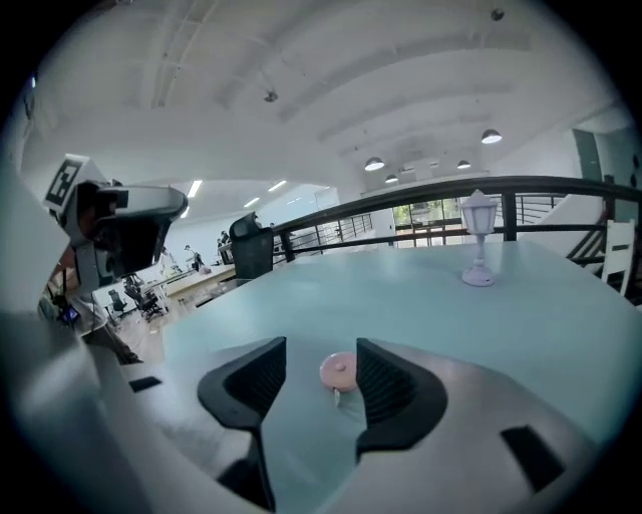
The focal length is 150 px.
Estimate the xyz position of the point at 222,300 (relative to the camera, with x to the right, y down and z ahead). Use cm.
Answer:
(-37.9, 14.9, 50.7)

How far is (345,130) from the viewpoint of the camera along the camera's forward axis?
3372mm

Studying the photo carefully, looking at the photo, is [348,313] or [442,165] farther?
[442,165]

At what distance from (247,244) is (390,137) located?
538.2 cm

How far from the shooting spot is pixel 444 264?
367mm

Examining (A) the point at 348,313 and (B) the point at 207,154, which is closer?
(A) the point at 348,313

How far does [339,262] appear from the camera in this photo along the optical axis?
65.5 centimetres

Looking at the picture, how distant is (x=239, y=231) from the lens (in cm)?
108.1

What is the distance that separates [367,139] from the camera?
12.603ft

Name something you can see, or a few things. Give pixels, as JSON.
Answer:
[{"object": "pink tape measure", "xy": [337, 369]}]

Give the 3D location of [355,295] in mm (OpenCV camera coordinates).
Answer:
(80, 80, 346)

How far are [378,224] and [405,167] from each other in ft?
9.534

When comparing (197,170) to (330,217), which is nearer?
(330,217)

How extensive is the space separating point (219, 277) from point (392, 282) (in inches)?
57.14

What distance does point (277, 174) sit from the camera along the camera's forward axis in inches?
115.31

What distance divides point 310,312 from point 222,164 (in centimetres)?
289.7

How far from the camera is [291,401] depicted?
0.444ft

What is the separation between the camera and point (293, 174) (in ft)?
10.744
